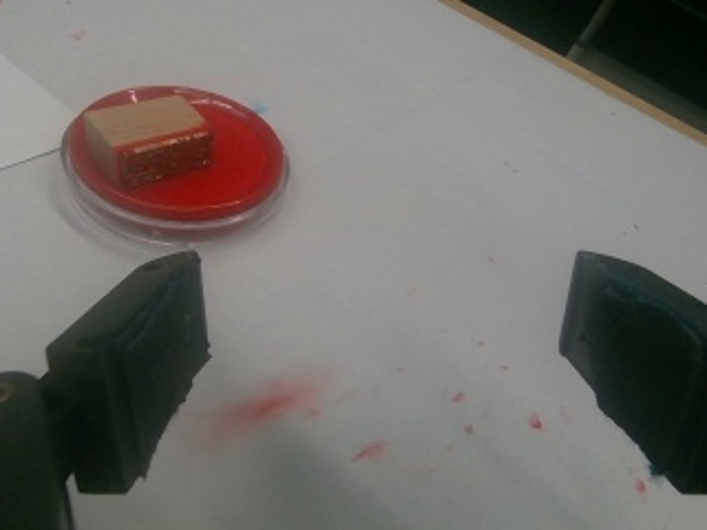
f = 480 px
The red dish at (244, 184) has a depth from the camera of 17.3 centimetres.
The wooden block at (149, 138) has a depth from the camera of 15.3 centimetres.
The point at (177, 129) has a depth from the camera of 16.0 centimetres.
The point at (140, 43) has a depth from the camera of 24.3 centimetres.
The point at (573, 444) has a depth from the camera of 15.6 centimetres.
The point at (591, 171) has a depth from the camera of 28.7 centimetres.
For the point at (679, 43) versus the point at (195, 38), closer to the camera is the point at (195, 38).
